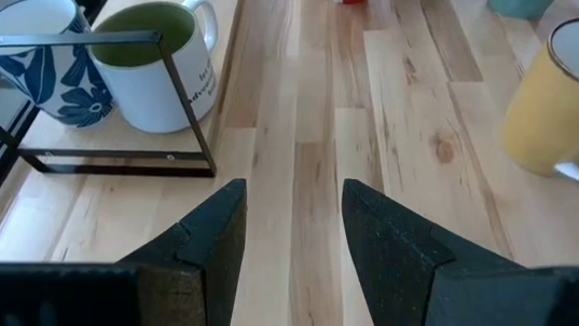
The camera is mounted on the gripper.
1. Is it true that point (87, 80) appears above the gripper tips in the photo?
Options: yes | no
yes
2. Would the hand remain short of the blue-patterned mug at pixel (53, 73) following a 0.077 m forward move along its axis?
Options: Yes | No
Yes
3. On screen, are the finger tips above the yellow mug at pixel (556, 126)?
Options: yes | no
no
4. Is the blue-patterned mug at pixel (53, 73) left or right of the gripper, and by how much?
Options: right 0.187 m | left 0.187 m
left 0.187 m
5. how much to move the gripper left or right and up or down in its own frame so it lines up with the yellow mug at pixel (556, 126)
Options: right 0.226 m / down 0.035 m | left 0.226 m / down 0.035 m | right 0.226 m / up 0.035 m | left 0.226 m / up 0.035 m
right 0.226 m / down 0.035 m
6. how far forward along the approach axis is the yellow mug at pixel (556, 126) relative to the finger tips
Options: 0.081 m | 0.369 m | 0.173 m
0.173 m
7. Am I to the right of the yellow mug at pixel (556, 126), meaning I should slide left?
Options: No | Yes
No
